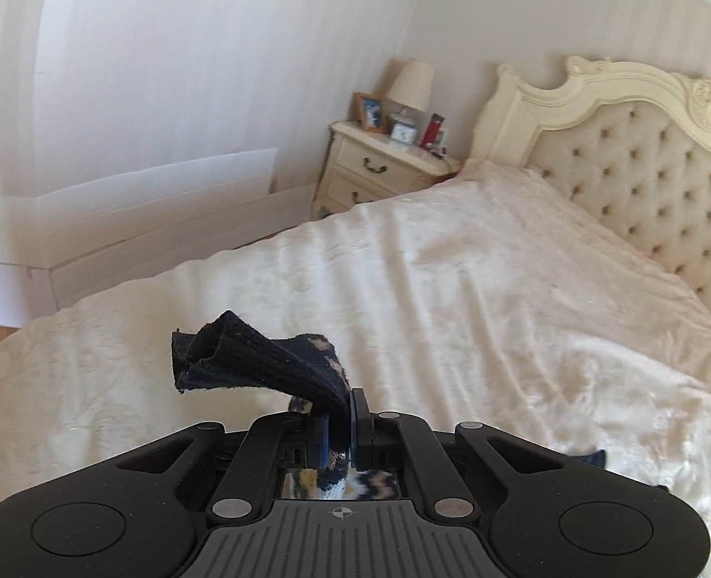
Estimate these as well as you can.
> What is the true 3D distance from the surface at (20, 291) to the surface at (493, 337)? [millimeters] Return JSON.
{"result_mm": 1171}
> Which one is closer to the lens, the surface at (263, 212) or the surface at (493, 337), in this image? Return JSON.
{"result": "surface at (493, 337)"}
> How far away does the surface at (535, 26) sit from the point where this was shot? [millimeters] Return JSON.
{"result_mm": 1276}
